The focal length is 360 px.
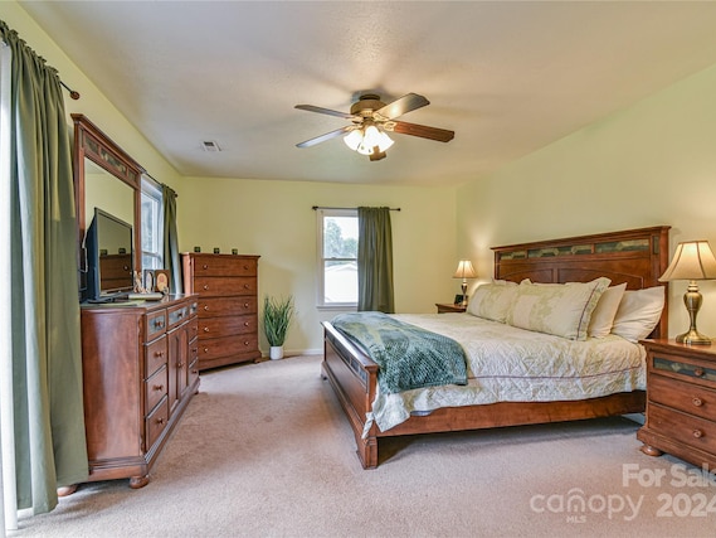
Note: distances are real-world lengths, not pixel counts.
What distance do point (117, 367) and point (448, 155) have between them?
3.69m

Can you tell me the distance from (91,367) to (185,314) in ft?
3.75

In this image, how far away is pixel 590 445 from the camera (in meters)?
2.52

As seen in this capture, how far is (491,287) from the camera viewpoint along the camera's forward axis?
404cm

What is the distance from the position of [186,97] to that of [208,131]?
2.19ft

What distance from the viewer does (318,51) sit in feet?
7.05

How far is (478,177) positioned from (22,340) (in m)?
5.04

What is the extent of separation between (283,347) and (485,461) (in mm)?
3469

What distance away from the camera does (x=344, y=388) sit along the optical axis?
2.98 meters

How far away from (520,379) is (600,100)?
7.30 feet

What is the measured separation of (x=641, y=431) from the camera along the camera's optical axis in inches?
96.5

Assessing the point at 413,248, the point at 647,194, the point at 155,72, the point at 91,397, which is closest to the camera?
the point at 91,397

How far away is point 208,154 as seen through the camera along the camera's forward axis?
4.01 meters

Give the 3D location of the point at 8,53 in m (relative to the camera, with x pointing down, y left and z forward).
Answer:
(-0.96, 1.57, 1.58)

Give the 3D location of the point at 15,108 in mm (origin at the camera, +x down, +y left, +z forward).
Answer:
(-721, 1545, 1598)

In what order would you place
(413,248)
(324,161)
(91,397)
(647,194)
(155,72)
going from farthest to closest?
(413,248) → (324,161) → (647,194) → (155,72) → (91,397)

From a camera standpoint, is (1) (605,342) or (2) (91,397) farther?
(1) (605,342)

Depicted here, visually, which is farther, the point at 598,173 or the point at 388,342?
the point at 598,173

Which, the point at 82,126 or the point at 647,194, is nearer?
the point at 82,126

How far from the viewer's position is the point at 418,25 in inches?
76.6

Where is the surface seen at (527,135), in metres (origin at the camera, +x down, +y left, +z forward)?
(-1.30, -1.65, 3.56)

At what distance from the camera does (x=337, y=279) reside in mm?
5494

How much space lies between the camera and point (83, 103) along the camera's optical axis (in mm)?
2364
